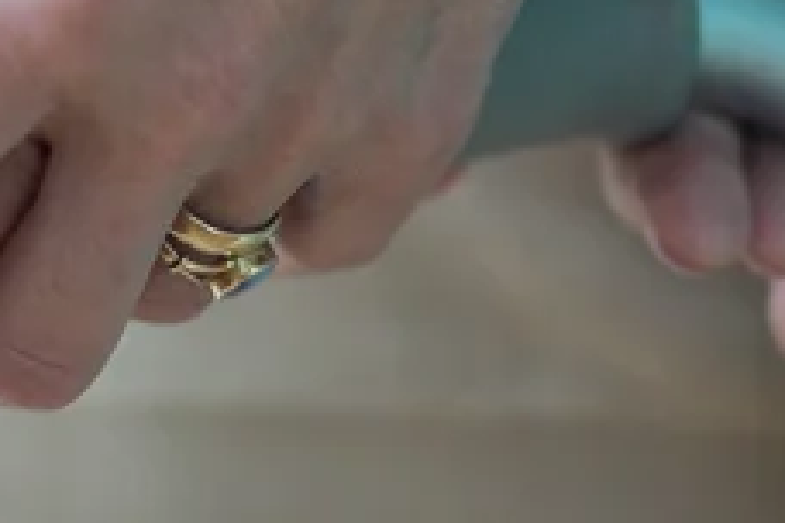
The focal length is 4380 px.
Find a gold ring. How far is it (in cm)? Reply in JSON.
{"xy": [218, 252], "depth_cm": 74.6}
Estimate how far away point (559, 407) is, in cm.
101.8
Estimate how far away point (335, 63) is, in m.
0.73
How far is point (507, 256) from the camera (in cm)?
99.6
